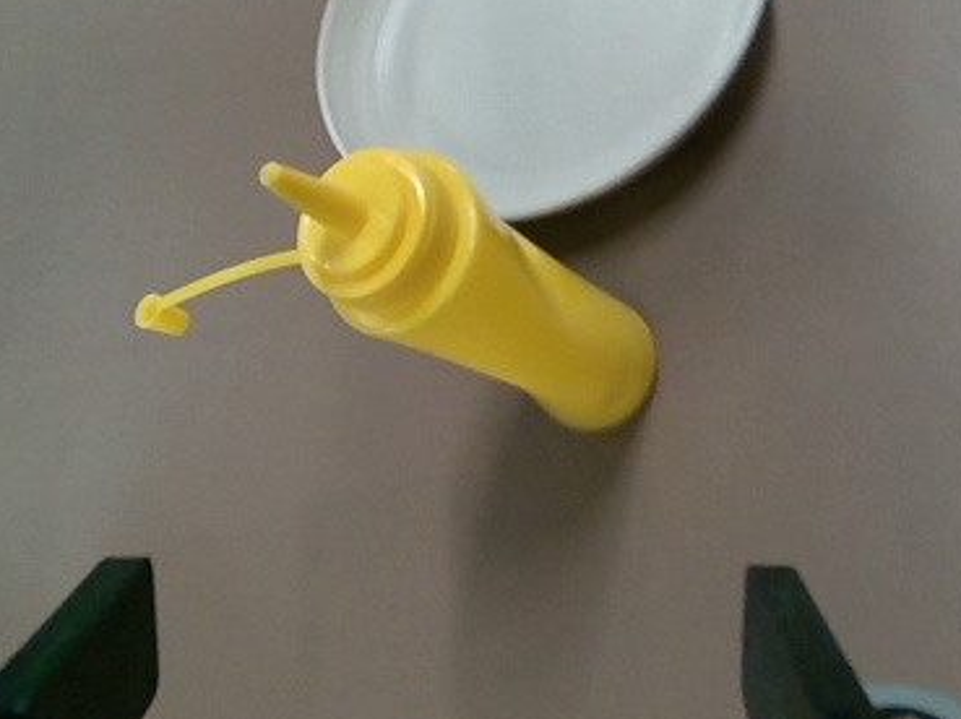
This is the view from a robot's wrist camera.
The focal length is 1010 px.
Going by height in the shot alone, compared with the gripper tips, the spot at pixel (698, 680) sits lower.
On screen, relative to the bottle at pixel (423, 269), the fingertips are lower.
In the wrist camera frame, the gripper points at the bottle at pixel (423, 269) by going up.
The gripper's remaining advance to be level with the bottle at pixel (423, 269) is 0.06 m.
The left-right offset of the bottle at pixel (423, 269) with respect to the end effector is 0.01 m to the left.
